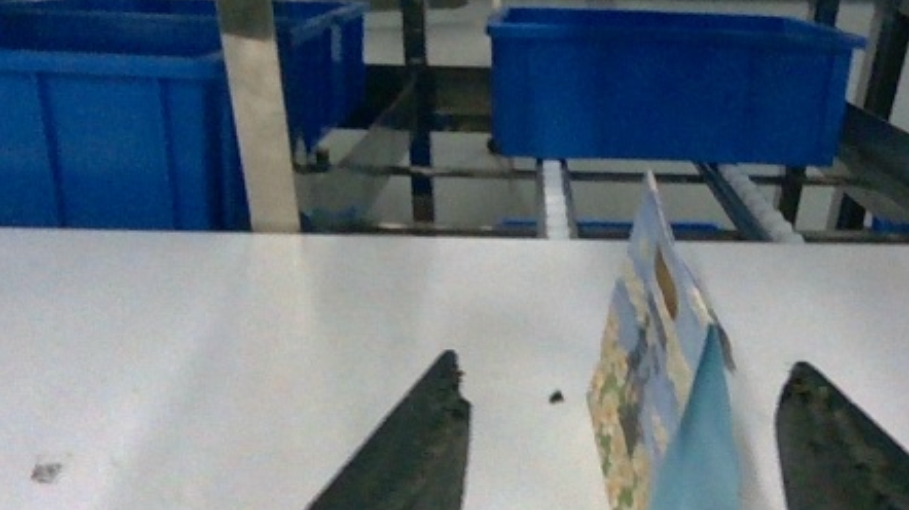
Input: Would the gift bag remain out ahead of the end effector after it moves 50 cm forward? Return JSON.
Output: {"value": false}
Input: Based on the hand-eye camera, up or down to aim at the gift bag? Return JSON.
Output: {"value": "down"}
Input: side-to-side offset of the gift bag from fingertips
Measure in centimetres. Return JSON. Count right as positive.
Output: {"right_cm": 3.6}
